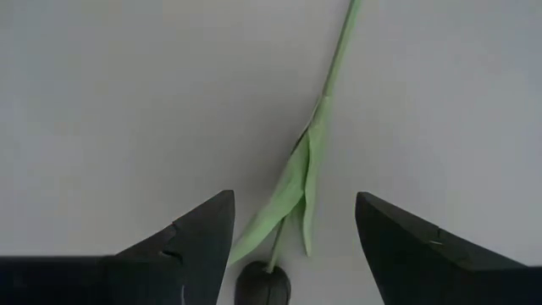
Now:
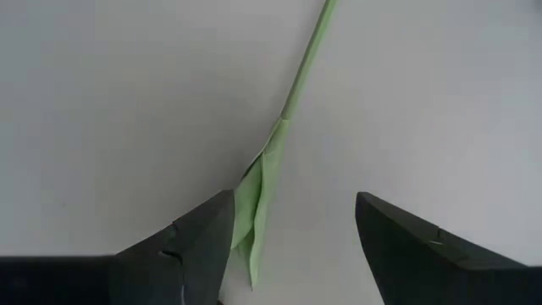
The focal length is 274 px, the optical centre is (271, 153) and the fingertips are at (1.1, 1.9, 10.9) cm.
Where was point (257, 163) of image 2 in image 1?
[304, 135]
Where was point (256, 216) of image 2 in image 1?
[306, 186]
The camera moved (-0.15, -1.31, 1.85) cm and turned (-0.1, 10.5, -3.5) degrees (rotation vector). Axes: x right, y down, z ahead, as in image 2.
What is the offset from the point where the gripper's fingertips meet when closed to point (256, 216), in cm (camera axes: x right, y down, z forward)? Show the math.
In image 1: (306, 186)
Lens distortion: small
Corrected for the turn = (306, 186) rotated by (0.1, -10.5, 3.5) degrees = (254, 186)
Parallax in y = 186 - 216 = -30 px
Pixels from centre = 186 - 153 = 33 px
Depth = (focal length × move down - pixels from centre × move ahead) / parallax = (274 × (-1.31) - 33 × 1.85) / (-30) = (-358.94 - 61.05) / (-30) = -419.99 / (-30) = 14.0 cm
Right of the camera = (x - centre x) × depth / focal length = (256 - 271) × 14.0 / 274 = -0.8 cm
Down from the camera = (y - centre y) × depth / focal length = (216 - 153) × 14.0 / 274 = 3.2 cm
From the fingertips = (right, down, depth) - fingertips = (-0.8, 3.2, 14.0) - (1.1, 1.9, 10.9) = (-1.9, 1.3, 3.1) cm
Between the fingers? no
